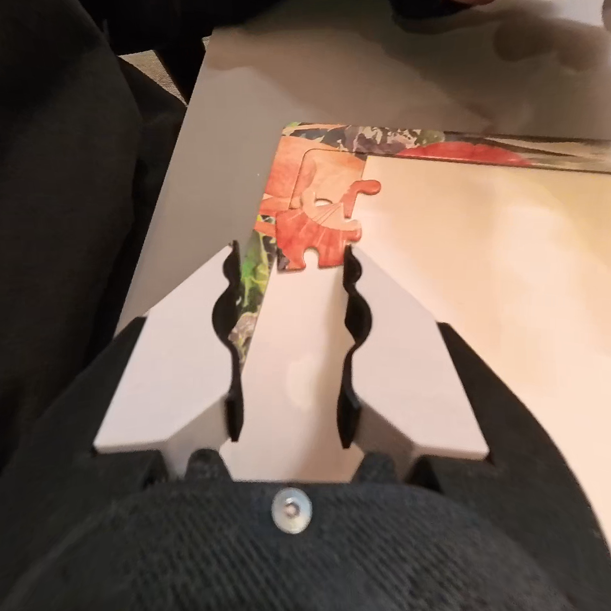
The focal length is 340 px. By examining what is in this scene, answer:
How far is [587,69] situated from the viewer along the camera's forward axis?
0.477 ft

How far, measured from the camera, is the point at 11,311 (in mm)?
148

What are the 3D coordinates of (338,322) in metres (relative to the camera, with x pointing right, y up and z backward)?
(0.014, -0.007, -0.153)

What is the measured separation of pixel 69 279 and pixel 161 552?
0.509ft

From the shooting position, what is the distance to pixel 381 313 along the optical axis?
0.314ft

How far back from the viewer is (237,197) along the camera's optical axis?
17.9cm

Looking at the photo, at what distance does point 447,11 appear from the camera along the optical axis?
143 mm

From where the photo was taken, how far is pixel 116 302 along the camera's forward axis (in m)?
0.19

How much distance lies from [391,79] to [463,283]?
0.11 meters

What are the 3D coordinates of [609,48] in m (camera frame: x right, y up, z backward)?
(0.134, 0.114, -0.145)

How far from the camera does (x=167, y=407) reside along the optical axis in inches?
2.74

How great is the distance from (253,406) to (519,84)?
0.19 meters

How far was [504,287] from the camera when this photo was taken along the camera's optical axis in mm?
139

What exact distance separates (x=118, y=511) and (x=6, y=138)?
0.17 metres

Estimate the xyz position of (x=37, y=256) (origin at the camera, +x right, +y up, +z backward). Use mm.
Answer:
(-125, 24, -151)

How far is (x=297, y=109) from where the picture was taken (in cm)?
17.9

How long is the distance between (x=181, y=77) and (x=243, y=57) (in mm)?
187

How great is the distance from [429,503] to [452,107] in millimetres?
171
